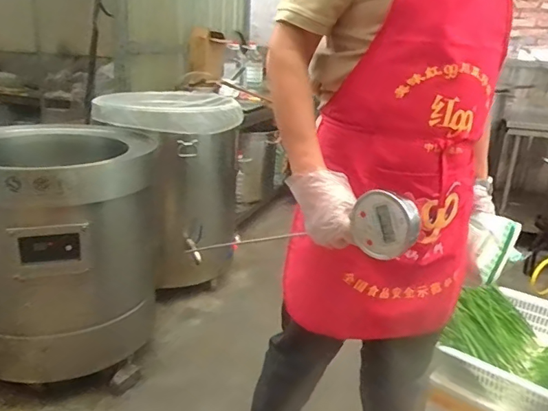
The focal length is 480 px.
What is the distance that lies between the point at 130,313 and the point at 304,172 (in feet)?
3.326

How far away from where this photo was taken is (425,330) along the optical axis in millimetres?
1028

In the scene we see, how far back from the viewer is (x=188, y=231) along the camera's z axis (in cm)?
206.3

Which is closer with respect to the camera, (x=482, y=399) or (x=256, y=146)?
(x=482, y=399)

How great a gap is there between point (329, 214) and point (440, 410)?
1.020 metres

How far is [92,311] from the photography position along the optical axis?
4.917 feet

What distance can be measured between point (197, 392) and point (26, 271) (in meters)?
0.724

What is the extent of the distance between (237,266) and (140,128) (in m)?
1.072

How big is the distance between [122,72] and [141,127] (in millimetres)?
570

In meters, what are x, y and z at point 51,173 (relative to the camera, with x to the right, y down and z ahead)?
(-0.592, -0.085, 1.253)

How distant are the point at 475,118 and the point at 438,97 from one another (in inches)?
3.98

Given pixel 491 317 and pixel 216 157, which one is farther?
pixel 216 157

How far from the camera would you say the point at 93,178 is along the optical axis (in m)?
1.329

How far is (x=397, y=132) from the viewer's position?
0.841 m

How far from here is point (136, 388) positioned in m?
1.647

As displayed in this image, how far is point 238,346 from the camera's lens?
1982 millimetres

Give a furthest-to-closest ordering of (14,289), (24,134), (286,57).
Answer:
(24,134) → (14,289) → (286,57)

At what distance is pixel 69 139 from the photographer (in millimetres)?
1871

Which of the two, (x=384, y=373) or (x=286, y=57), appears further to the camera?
(x=384, y=373)

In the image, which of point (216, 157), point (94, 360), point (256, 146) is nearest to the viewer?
point (94, 360)

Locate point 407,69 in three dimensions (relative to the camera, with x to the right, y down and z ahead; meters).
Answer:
(0.221, -0.226, 0.801)

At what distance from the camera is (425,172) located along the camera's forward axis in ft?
2.811

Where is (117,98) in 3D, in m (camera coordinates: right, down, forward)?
(-0.717, -0.491, 2.177)
